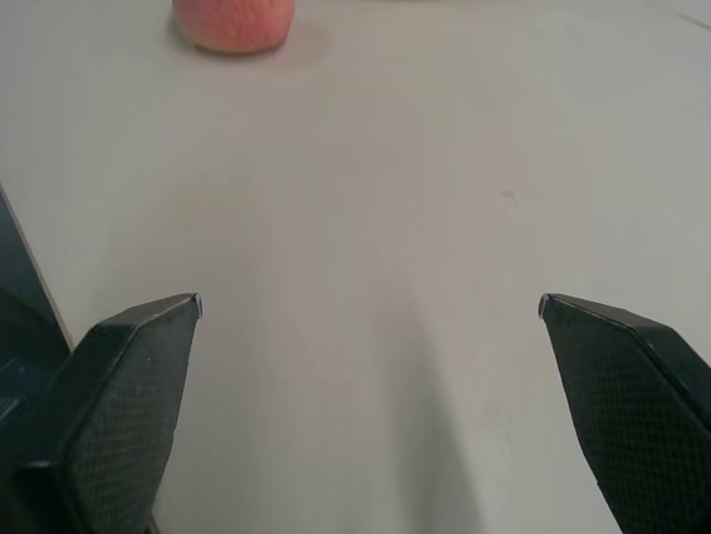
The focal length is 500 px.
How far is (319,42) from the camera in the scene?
28.4cm

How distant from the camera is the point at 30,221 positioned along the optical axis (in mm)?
190

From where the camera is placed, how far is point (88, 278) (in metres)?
0.174

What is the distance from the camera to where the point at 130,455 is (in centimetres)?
6.6

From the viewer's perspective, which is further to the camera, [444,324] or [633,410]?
[444,324]

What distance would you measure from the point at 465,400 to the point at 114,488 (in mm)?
112

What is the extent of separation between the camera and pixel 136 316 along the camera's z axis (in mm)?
80

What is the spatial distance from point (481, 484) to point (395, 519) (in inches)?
1.03

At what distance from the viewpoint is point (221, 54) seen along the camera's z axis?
0.267 metres

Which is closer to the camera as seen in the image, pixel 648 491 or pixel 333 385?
pixel 648 491

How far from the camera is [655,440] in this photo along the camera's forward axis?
0.220 feet

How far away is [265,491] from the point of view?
0.131 metres

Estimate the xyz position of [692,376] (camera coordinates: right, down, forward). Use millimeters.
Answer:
(45, 15, 66)

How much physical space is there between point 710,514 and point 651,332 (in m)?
0.025

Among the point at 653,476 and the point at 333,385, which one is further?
the point at 333,385

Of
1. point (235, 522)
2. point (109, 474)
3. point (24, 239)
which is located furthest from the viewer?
point (24, 239)

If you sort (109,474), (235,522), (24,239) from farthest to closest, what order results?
(24,239) → (235,522) → (109,474)

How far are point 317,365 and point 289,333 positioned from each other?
0.015m

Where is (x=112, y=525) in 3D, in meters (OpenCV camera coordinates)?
(-0.031, 0.033, 0.061)

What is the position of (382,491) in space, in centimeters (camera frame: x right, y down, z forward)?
(0.7, 6.2, 13.5)

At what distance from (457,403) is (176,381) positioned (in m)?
0.093

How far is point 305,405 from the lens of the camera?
148mm
